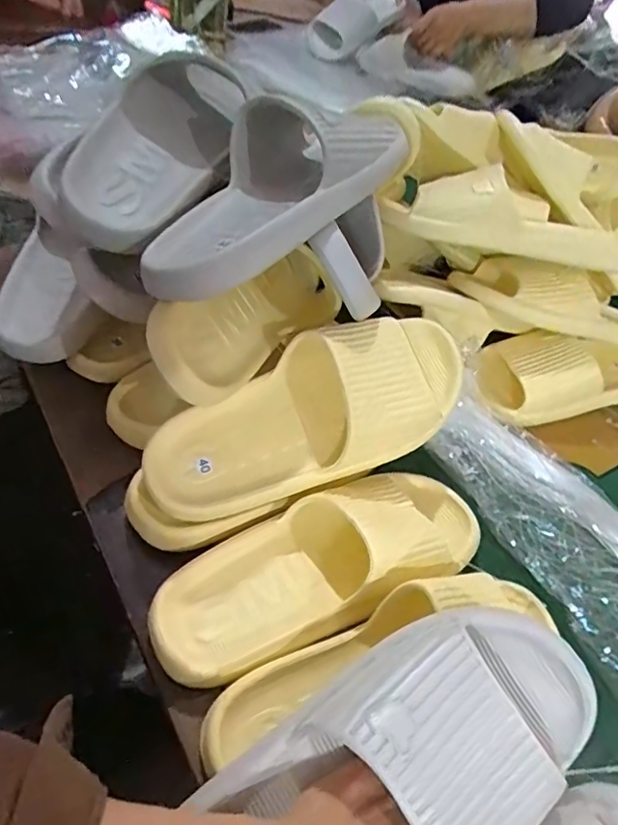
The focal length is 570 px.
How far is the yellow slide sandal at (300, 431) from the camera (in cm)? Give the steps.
Endpoints: (141, 470), (462, 360)
Actual size ≈ 26.3 cm
Apparent size = √((462 - 141)² + (470 - 360)²) = 339 px
Distance = focal length × actual size / apparent size = 570 × 26.3 / 339 = 44.2 cm
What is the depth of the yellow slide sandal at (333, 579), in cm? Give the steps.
Endpoints: (155, 655), (461, 499)
Actual size ≈ 24.4 cm
Apparent size = √((461 - 155)² + (655 - 499)²) = 343 px
Distance = focal length × actual size / apparent size = 570 × 24.4 / 343 = 40.5 cm
